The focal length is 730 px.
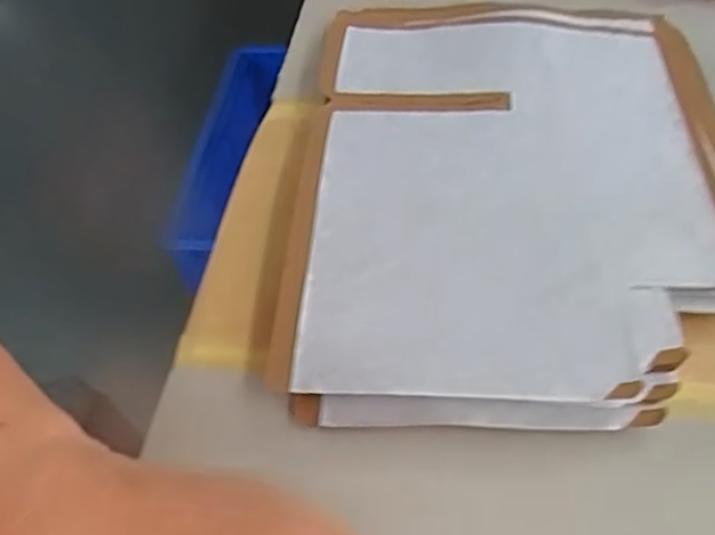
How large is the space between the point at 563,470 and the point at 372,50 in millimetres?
262

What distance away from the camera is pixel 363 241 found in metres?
0.321

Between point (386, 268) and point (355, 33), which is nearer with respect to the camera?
point (386, 268)

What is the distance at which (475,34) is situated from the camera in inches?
16.47

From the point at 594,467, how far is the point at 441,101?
20.2 cm

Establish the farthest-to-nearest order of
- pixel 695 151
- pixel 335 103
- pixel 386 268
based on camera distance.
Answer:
pixel 335 103 > pixel 695 151 > pixel 386 268

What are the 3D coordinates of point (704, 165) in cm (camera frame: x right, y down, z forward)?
(16.7, -4.9, 34.3)

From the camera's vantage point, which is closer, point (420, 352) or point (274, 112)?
point (420, 352)

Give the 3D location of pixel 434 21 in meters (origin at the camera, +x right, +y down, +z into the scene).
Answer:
(0.047, -0.149, 0.442)

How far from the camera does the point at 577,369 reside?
27.5cm

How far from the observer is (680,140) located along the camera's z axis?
35.4cm

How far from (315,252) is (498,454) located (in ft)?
0.375

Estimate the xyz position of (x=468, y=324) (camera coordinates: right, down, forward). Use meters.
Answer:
(0.044, 0.023, 0.290)

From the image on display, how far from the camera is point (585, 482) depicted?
0.265 m

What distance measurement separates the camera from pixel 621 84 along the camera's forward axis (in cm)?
38.1

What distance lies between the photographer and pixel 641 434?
0.896 feet

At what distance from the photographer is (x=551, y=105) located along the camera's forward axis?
0.372m

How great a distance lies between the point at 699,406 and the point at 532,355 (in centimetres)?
7.1

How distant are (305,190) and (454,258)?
0.090 m

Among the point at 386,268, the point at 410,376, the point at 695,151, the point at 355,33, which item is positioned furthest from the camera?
the point at 355,33

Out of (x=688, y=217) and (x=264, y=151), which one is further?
(x=264, y=151)

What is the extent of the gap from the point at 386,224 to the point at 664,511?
0.161m

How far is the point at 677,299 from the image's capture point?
30.3cm
